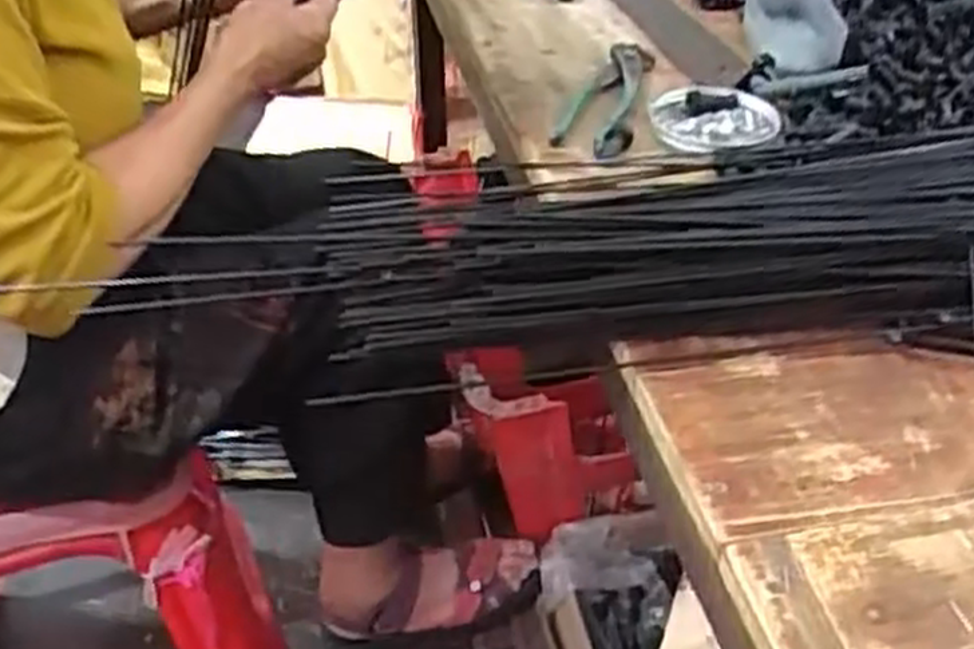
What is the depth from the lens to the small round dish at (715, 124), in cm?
75.7
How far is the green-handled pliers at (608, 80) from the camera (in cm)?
77.7
